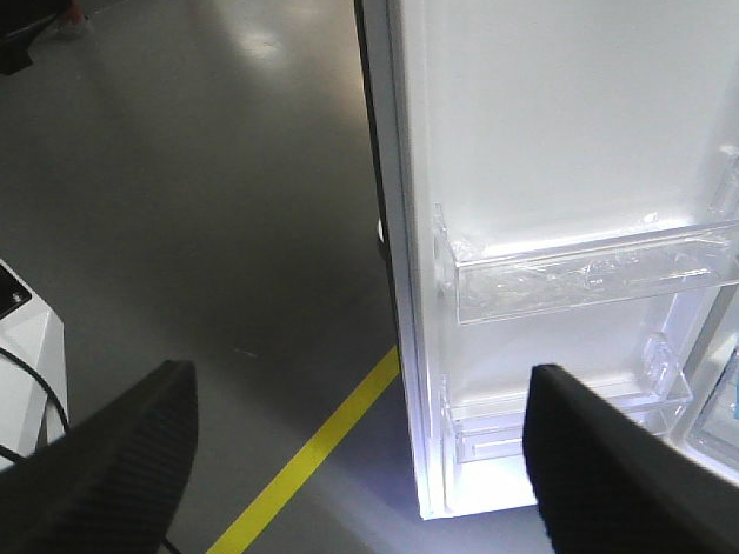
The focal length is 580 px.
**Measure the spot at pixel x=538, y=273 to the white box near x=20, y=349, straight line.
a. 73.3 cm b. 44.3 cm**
b

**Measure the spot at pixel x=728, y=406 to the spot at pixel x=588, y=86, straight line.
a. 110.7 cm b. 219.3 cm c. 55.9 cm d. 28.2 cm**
c

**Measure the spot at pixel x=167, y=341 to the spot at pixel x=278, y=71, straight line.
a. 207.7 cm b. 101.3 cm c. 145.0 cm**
c

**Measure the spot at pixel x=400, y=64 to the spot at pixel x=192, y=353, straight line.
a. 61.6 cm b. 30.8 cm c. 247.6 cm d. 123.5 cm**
d

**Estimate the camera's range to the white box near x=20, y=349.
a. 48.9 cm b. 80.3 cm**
a

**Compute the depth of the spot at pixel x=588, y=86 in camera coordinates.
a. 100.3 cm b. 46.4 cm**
b

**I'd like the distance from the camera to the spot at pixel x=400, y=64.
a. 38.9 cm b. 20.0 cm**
a

